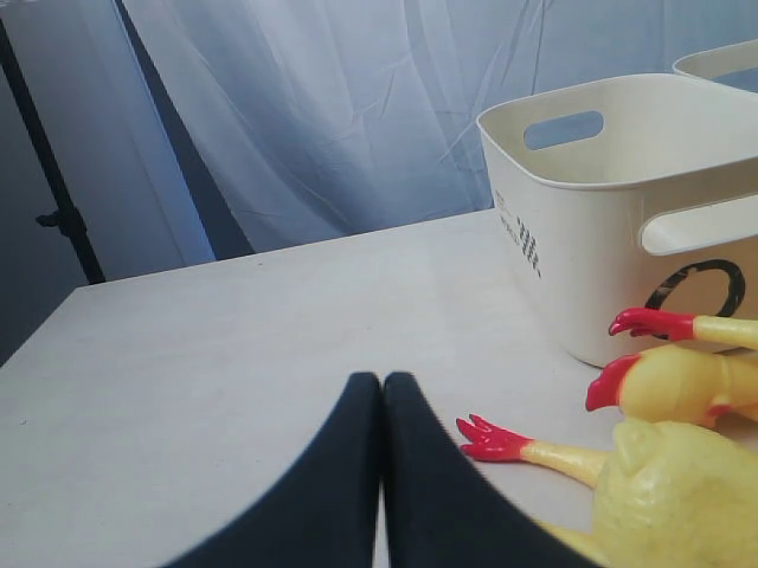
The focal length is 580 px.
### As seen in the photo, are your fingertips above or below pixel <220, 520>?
above

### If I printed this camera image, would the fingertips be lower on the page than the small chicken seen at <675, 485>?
no

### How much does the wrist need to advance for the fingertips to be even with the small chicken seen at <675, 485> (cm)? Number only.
9.0

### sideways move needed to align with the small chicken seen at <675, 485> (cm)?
right by 11.9

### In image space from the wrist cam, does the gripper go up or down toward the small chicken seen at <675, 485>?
down

